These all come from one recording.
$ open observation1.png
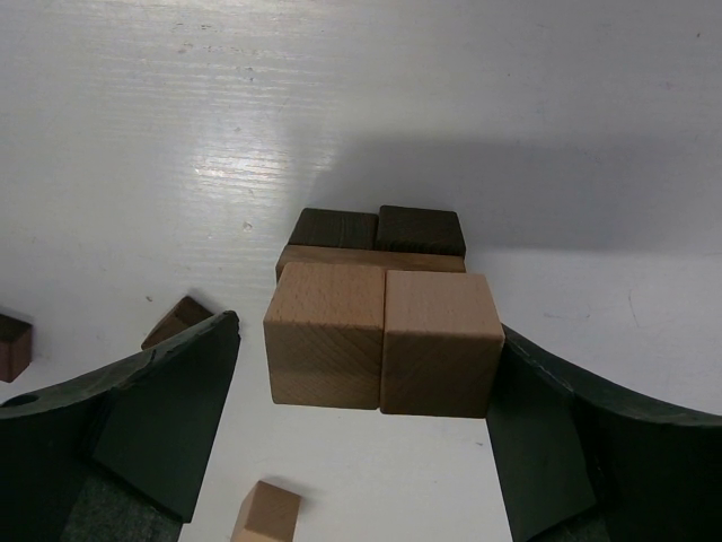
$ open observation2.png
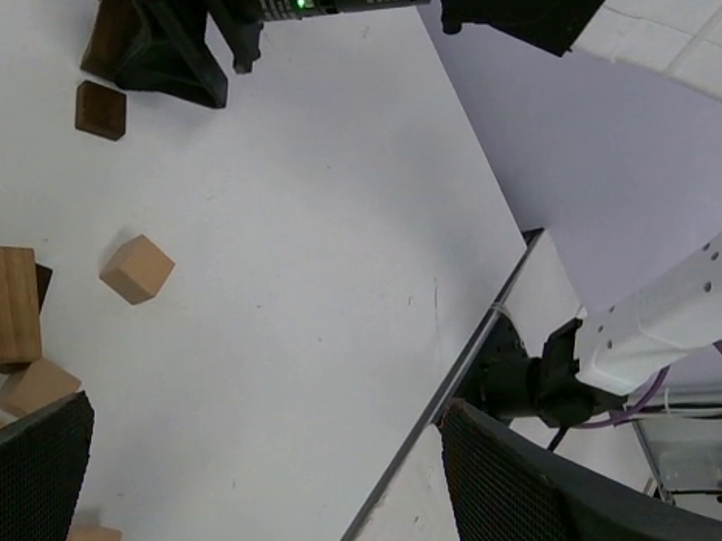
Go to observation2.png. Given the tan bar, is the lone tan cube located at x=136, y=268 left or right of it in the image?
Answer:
right
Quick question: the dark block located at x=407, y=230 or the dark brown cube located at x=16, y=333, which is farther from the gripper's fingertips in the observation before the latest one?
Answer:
the dark brown cube
